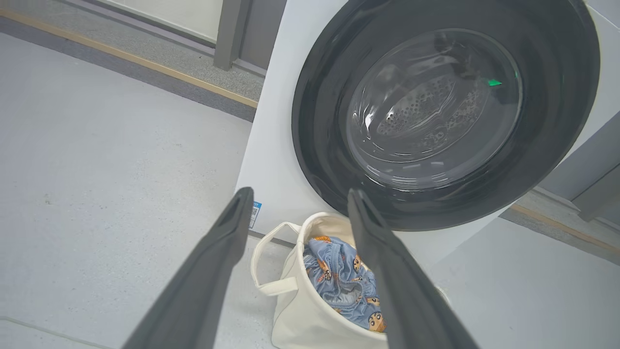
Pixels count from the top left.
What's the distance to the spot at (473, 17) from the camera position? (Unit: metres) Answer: Approx. 0.308 m.
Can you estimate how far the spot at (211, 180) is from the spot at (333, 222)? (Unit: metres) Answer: Approx. 0.421 m.
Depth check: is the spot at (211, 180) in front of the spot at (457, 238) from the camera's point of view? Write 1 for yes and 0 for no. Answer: 0
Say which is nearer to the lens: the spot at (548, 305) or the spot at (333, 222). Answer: The spot at (333, 222).
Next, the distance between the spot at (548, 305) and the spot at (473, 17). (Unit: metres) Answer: Approx. 1.248 m.
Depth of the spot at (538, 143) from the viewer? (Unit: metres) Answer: Approx. 0.399 m.
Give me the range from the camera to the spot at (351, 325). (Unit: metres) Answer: Approx. 0.364 m.
